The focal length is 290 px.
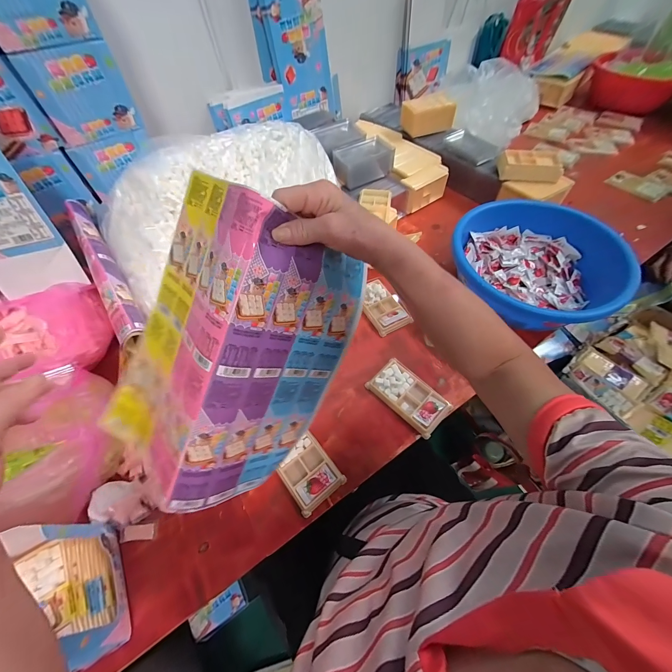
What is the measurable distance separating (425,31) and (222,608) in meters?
1.799

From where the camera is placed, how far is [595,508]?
0.668 ft

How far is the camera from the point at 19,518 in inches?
14.88

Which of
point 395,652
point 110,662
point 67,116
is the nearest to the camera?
point 395,652

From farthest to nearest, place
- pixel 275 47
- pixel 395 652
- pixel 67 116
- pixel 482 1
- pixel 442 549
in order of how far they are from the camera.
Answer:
1. pixel 482 1
2. pixel 275 47
3. pixel 67 116
4. pixel 442 549
5. pixel 395 652

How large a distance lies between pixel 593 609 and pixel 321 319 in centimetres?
29.2

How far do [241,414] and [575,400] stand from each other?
0.329 metres

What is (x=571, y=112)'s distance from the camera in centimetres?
120.1

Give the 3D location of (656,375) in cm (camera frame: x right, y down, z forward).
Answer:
(72.8, 9.0, 66.7)

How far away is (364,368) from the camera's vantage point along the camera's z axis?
0.567 m

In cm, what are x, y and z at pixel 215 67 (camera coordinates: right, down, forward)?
(-30.0, -67.0, 73.3)

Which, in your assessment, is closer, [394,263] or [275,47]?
[394,263]

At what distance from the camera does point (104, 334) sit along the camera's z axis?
1.913ft

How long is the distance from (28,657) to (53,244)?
23.87 inches

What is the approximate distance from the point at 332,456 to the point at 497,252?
56.6cm

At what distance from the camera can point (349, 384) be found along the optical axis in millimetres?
547

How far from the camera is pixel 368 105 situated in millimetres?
1128

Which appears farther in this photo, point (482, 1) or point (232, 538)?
point (482, 1)

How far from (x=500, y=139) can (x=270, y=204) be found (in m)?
1.027

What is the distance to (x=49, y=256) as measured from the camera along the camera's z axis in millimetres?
560

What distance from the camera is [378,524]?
43.3 centimetres

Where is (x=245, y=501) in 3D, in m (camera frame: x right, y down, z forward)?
(-0.141, 0.258, 0.457)
